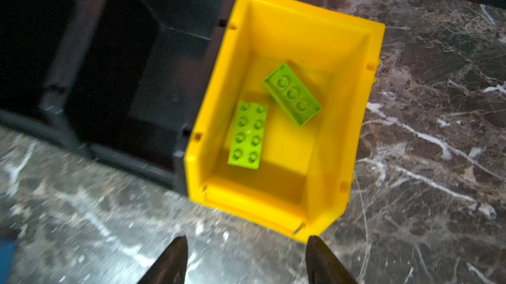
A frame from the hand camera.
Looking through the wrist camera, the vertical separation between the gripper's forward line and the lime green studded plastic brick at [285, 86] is 0.034 m up.
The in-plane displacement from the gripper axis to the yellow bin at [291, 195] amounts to 0.052 m to the right and 0.065 m down.
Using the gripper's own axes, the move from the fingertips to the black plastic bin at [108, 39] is 0.124 m to the left, 0.079 m up and 0.138 m forward.
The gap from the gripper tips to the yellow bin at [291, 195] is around 0.130 m.
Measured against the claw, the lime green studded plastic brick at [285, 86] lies right.
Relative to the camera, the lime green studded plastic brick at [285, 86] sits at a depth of 0.215 m.
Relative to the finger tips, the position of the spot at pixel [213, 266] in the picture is lower.
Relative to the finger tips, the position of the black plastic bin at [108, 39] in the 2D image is higher.
